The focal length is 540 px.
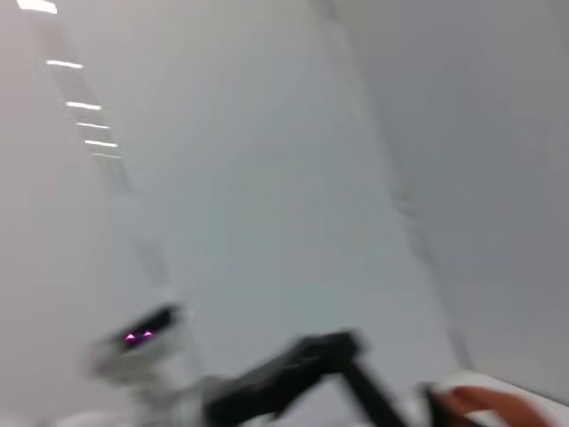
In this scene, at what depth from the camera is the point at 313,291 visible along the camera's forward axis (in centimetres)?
85.0

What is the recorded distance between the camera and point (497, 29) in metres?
0.593

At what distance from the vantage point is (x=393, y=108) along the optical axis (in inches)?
33.30

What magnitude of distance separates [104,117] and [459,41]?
49.1 cm

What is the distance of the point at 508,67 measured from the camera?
597 millimetres

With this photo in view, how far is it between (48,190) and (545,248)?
65.0 centimetres

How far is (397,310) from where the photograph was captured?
0.879m

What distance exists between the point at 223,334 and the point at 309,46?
18.80 inches

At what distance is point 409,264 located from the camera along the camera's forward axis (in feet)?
2.947

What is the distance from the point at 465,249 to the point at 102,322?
1.736 ft

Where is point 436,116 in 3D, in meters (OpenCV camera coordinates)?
(0.200, -0.136, 0.742)

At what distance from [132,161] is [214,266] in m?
0.196

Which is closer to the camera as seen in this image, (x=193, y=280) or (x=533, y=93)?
(x=533, y=93)

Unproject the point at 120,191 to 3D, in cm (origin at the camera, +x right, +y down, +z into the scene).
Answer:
(-24.6, -3.3, 78.3)

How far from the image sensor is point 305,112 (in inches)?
34.31

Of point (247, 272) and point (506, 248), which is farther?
point (247, 272)

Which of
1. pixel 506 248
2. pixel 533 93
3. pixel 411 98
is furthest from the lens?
pixel 411 98

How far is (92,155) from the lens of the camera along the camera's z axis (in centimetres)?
77.4

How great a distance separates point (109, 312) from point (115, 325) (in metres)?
0.019

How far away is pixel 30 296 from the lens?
74.9cm

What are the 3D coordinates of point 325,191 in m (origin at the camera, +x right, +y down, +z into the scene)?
(0.057, -0.038, 0.873)

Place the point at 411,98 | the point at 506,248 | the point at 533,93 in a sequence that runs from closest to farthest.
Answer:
the point at 533,93 → the point at 506,248 → the point at 411,98

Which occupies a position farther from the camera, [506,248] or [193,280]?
[193,280]
